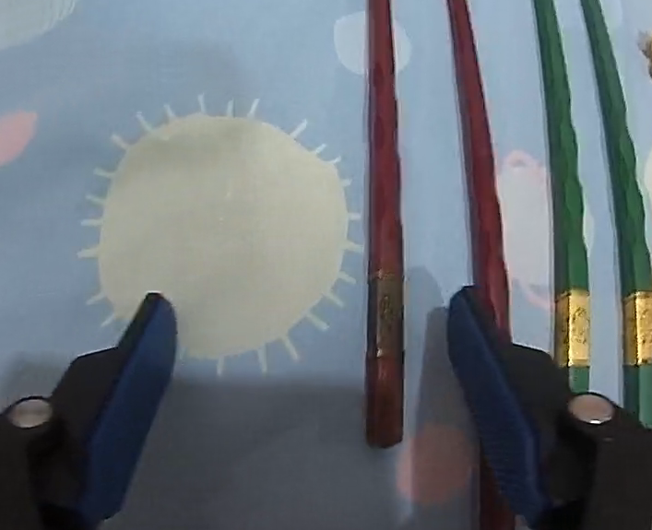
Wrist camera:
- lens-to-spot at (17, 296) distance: 0.12 m.
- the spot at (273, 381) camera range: 0.13 m.
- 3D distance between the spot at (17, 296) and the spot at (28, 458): 0.07 m.
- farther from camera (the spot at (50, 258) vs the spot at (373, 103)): The spot at (373, 103).
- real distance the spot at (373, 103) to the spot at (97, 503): 0.12 m.
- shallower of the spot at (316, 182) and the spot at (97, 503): The spot at (97, 503).
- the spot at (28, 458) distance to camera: 0.07 m.
